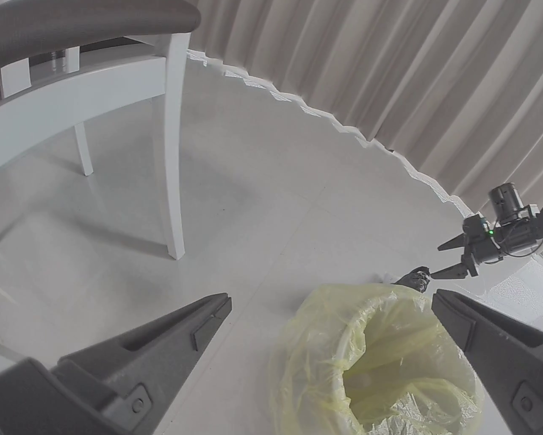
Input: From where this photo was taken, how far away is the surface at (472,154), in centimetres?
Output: It's 83.2cm away.
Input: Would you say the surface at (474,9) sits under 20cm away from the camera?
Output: No
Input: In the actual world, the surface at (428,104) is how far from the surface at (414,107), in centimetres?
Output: ~9.1cm
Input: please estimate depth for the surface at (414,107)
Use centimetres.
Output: Looks like 90.4cm.
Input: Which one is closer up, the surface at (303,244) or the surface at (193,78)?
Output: It looks like the surface at (303,244) is nearer.
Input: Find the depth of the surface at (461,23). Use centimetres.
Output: Approximately 52.1cm.
